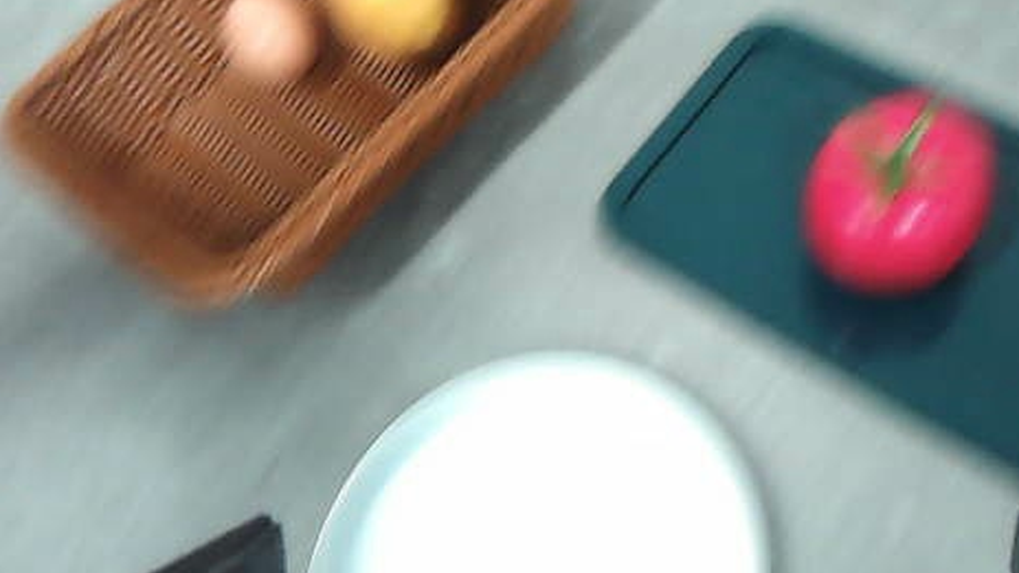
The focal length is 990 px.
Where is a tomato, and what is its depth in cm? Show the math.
Position in the image: (901, 178)
Opposite edges: (866, 290), (930, 96)
Apparent span = √((930 - 866)² + (290 - 96)²) = 204 px
Physical span ≈ 8.7 cm
Distance = focal length × physical span / apparent span = 990 × 8.7 / 204 = 42.2 cm
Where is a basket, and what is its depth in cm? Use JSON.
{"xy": [227, 183], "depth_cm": 52.3}
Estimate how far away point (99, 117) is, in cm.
52.0
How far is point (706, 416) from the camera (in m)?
0.442
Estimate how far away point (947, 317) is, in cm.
44.5
